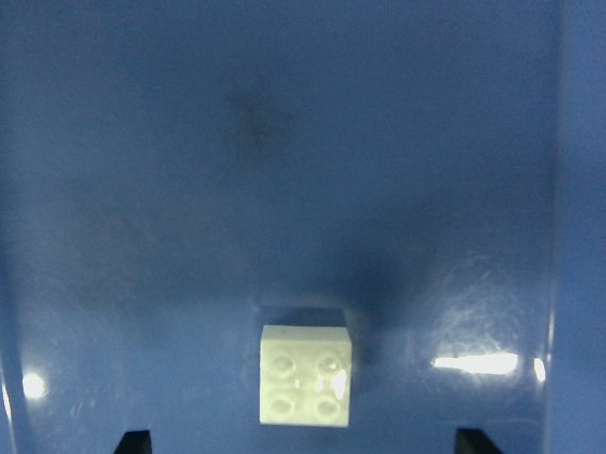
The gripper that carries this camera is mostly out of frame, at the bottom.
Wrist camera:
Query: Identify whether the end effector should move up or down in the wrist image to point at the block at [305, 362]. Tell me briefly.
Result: Looks like up.
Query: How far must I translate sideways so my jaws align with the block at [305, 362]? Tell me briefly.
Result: About 0.2 centimetres to the right, I think.
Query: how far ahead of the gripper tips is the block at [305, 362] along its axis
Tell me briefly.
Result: About 3.2 centimetres along the axis.
